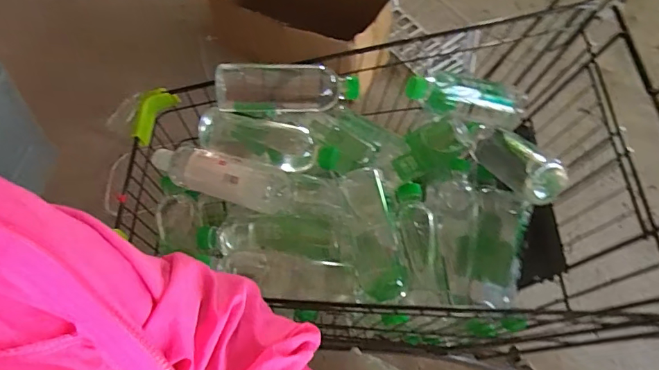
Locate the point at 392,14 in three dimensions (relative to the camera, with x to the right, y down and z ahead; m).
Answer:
(0.231, -0.626, 1.724)

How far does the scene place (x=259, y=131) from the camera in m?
0.655

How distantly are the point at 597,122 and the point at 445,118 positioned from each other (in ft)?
0.636

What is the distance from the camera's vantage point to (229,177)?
2.085 feet

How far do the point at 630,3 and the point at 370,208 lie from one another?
173.0 cm

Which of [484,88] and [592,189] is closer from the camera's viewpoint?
[592,189]

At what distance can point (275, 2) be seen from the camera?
1.645 metres

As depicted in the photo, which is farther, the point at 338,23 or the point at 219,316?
the point at 338,23

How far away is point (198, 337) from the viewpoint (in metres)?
0.307

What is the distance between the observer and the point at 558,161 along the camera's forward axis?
0.605 metres

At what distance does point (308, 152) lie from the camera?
64.2 cm

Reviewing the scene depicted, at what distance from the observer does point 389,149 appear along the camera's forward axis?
0.734 m

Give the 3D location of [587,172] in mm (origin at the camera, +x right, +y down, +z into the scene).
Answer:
(327, -15, 594)

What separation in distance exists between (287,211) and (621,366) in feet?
3.517

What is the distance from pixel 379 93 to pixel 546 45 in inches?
10.26

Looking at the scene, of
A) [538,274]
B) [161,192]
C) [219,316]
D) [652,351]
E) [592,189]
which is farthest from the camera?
[652,351]

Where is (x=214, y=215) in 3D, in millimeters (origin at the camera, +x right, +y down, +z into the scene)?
(-175, 47, 714)

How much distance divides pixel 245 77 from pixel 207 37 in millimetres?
1265

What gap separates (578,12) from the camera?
649 millimetres

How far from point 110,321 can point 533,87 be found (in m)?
0.681

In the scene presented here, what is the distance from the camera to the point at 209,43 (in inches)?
70.94

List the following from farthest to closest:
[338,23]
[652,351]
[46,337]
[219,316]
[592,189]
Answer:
[338,23], [652,351], [592,189], [219,316], [46,337]

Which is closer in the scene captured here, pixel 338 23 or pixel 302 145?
pixel 302 145
